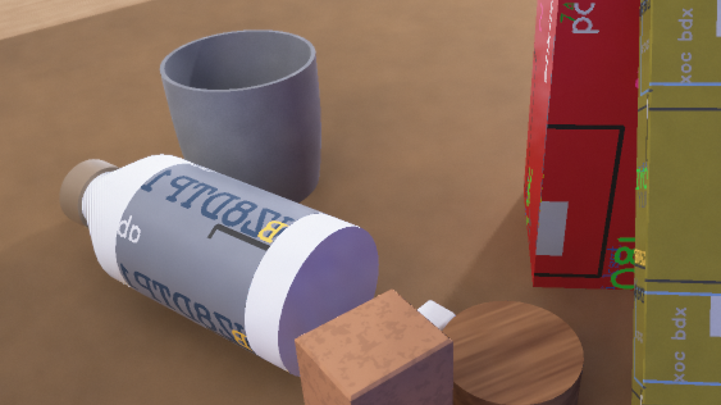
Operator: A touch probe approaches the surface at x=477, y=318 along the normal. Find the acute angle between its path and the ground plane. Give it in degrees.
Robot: 90
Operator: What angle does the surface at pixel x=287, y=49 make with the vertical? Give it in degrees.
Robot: 0
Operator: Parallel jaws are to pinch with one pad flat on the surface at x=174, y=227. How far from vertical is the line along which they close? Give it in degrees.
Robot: 38
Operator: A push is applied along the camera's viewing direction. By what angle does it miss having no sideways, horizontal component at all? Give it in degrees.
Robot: 56
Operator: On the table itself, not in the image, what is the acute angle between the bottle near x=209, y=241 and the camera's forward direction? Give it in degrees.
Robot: 51
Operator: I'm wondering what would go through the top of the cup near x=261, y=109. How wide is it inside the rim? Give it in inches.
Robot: 2.7
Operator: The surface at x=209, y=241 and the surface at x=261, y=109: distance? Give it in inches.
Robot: 3.4
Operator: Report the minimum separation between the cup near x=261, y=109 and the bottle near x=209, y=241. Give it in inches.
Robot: 0.6
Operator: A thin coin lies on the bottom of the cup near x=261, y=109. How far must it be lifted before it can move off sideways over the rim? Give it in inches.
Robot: 2.6
